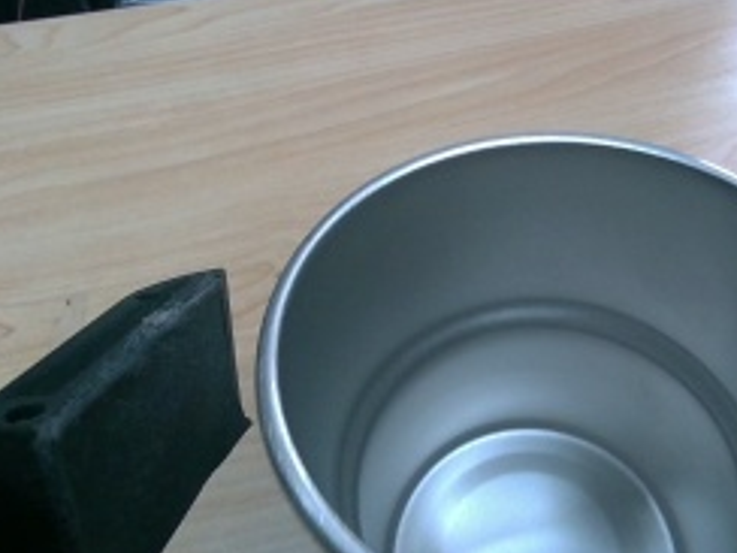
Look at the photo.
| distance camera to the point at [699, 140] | 23 centimetres. |
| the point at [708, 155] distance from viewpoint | 22 centimetres. |
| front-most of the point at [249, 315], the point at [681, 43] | The point at [249, 315]. |
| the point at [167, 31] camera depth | 32 centimetres. |
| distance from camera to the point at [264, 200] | 23 centimetres. |
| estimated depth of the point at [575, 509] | 11 centimetres. |
